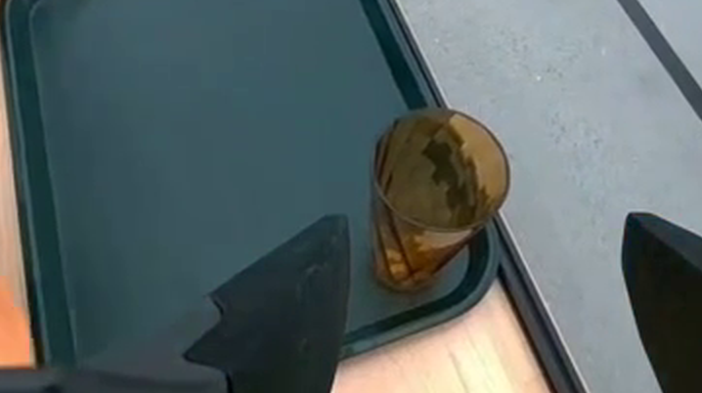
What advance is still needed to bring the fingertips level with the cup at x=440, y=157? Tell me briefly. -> About 311 millimeters.
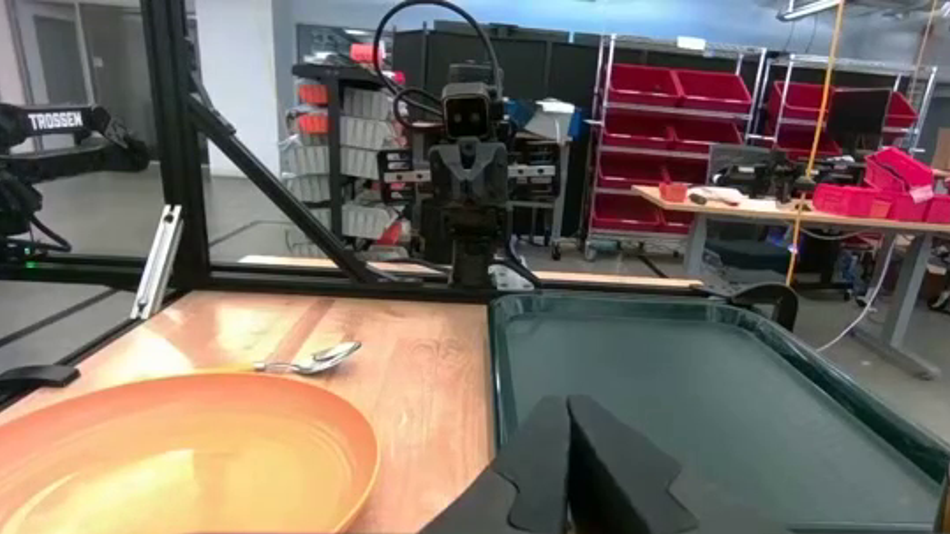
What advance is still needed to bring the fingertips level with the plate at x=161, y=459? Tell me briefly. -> About 240 millimeters.
